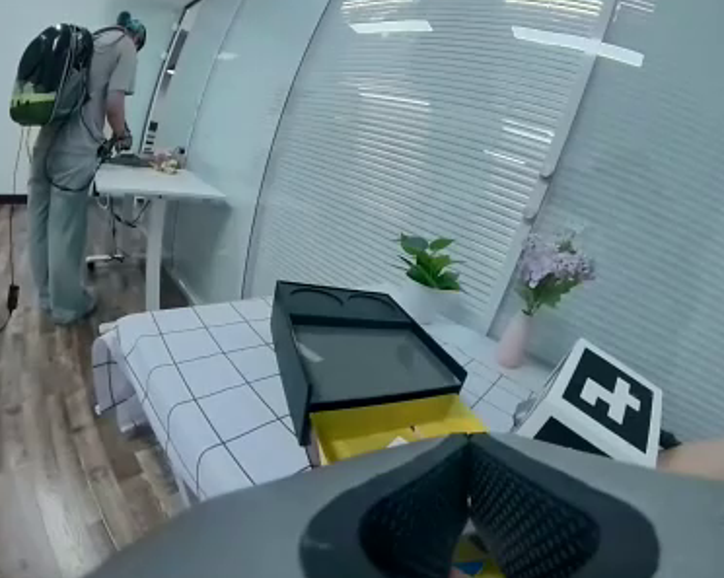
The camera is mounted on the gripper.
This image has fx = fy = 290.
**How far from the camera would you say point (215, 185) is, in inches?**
64.0 in

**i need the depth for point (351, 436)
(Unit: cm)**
31.6 cm

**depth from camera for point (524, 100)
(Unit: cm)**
58.0 cm

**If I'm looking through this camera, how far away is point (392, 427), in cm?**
33.7 cm

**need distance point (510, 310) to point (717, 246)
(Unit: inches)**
20.4 in

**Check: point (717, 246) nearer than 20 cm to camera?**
nope

